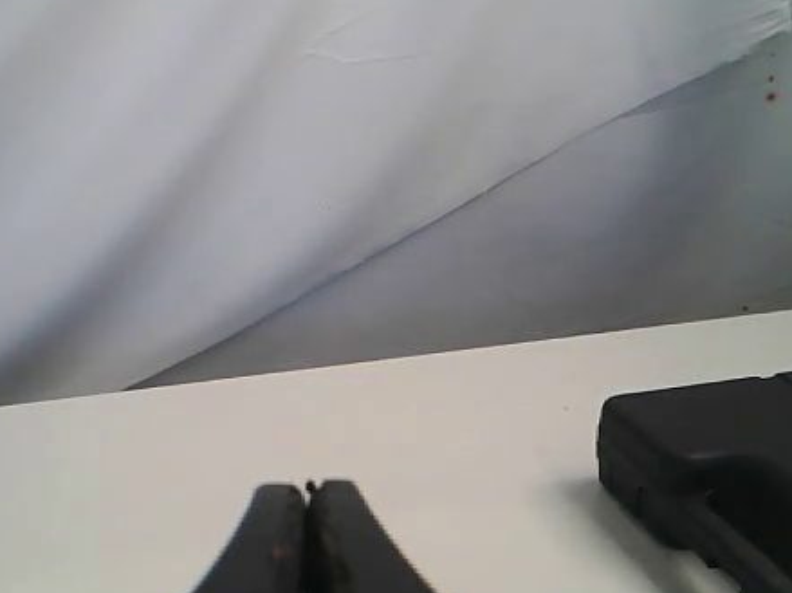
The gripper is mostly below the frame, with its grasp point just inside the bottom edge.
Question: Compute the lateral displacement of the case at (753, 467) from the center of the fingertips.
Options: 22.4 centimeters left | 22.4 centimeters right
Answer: 22.4 centimeters right

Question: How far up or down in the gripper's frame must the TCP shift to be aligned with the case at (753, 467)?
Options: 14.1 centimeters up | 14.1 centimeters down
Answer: 14.1 centimeters down

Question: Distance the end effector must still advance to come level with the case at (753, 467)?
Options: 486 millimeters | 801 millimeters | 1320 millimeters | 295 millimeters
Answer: 295 millimeters

